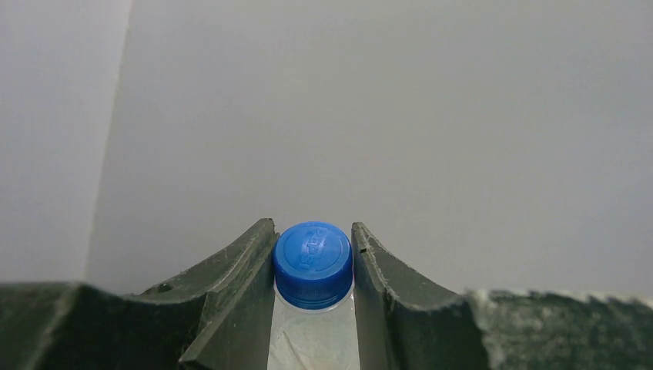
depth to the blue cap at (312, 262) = 0.117 metres
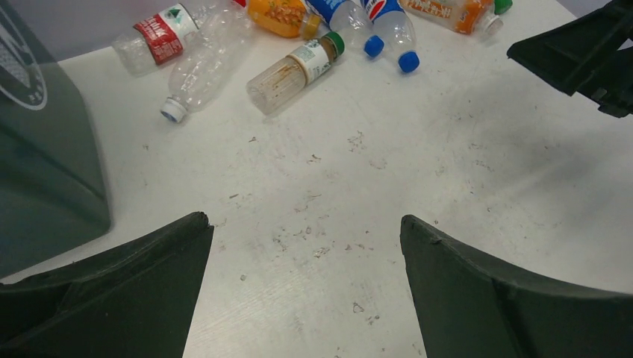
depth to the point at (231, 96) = 0.507 metres
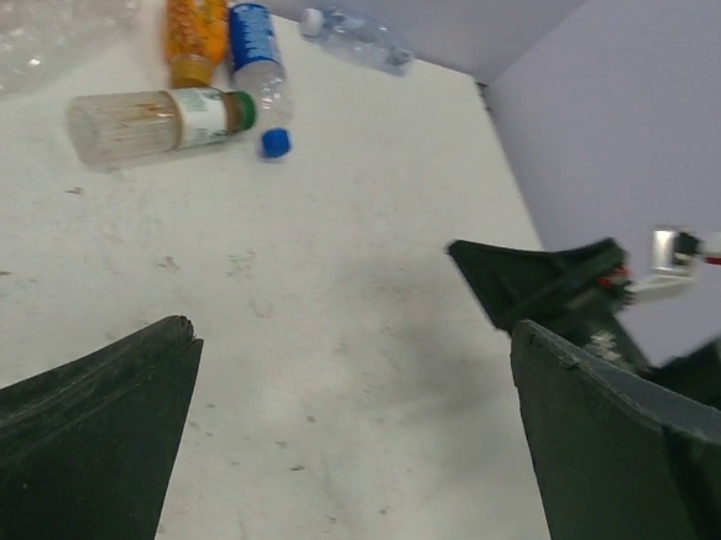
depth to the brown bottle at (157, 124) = 0.463 metres
